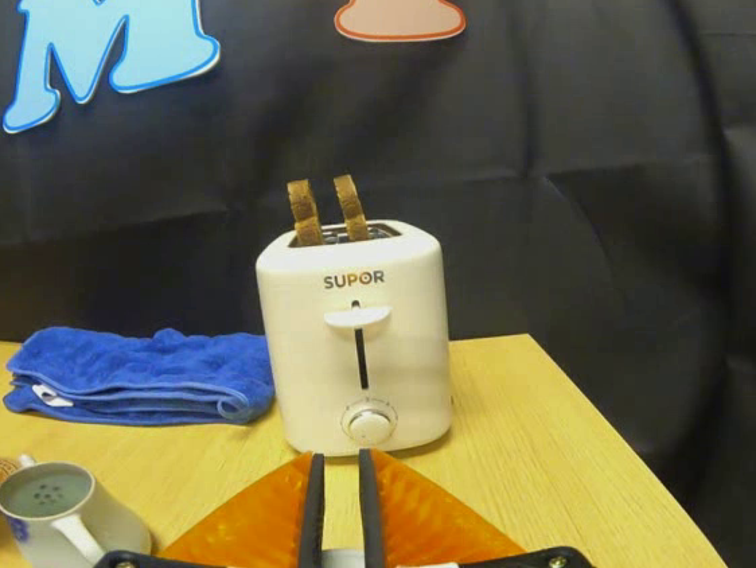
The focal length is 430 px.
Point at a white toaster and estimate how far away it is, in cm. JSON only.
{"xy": [354, 294], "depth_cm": 24.7}
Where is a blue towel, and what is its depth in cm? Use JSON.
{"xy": [92, 378], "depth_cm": 37.4}
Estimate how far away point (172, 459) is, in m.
0.284
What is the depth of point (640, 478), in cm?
19.1
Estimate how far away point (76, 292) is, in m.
0.507
